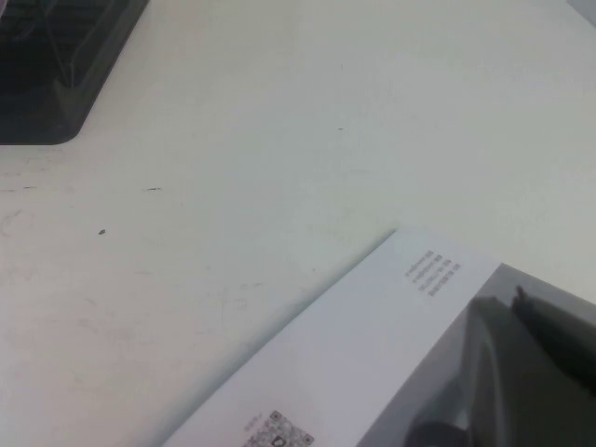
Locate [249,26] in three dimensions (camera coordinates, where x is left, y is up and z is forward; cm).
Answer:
(4.0, 19.7, 54.6)

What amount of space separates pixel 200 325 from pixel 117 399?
0.165ft

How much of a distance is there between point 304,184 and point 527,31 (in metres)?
0.313

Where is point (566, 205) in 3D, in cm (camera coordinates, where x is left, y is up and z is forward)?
(-16.4, 1.5, 33.8)

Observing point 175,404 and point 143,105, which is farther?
point 143,105

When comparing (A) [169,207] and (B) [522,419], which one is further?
(A) [169,207]

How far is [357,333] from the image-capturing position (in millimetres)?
263

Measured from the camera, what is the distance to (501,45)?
1.661ft

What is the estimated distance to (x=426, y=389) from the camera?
0.241 metres

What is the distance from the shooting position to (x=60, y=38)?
0.435m

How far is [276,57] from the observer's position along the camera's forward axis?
0.495 metres

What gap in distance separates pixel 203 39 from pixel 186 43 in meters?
0.016

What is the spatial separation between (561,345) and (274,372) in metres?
0.170

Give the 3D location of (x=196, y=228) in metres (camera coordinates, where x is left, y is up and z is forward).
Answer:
(0.055, 0.001, 0.326)

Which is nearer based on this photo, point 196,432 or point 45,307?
point 196,432

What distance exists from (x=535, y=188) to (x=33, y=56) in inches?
13.79

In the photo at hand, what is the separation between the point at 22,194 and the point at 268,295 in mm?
177

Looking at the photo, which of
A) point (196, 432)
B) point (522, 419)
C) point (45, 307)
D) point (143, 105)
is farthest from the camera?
point (143, 105)

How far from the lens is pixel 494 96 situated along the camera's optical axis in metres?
0.438

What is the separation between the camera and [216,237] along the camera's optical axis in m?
0.320

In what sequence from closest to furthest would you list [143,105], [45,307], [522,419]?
[522,419] → [45,307] → [143,105]

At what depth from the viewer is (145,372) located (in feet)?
0.832

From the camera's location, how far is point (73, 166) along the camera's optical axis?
1.228 ft
